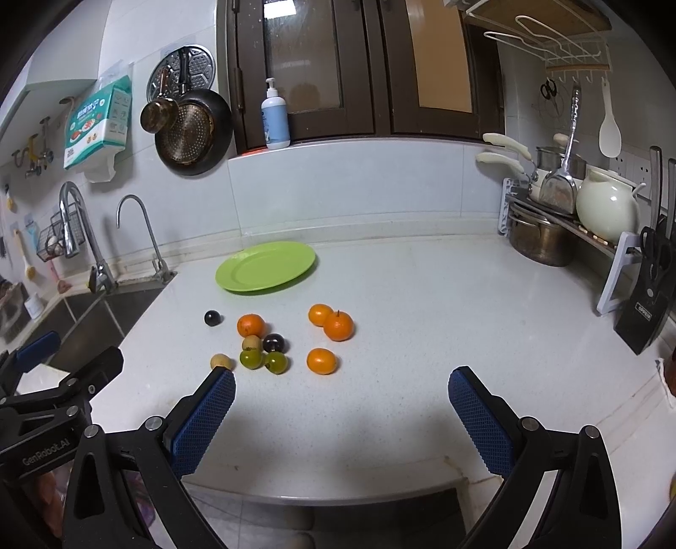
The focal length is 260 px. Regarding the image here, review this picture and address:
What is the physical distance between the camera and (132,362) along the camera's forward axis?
31.8cm

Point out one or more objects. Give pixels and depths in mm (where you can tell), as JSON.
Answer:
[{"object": "cream kettle", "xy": [606, 207]}, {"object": "knife block", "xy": [649, 296]}, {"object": "empty green plate", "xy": [265, 266], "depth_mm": 549}]

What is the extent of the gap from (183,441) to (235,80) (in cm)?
74.2

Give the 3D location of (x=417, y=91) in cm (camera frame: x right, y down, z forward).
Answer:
(19.7, -51.5, 50.7)

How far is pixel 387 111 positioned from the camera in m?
0.541

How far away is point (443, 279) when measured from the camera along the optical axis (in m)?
0.461

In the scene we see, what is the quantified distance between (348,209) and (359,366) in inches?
16.81

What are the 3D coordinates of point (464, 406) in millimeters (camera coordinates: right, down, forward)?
(49, 47, 89)

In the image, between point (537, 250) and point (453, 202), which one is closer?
point (537, 250)

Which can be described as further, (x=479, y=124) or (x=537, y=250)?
(x=479, y=124)

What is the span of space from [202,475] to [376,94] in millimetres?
789

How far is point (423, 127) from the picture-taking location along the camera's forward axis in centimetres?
56.3

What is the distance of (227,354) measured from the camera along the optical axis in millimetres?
337

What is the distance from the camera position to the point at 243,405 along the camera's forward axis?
0.870ft

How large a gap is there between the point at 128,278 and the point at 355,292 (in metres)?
0.726

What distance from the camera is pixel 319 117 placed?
549 millimetres

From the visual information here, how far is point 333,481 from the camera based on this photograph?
0.616ft

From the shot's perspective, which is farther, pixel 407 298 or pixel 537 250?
pixel 537 250
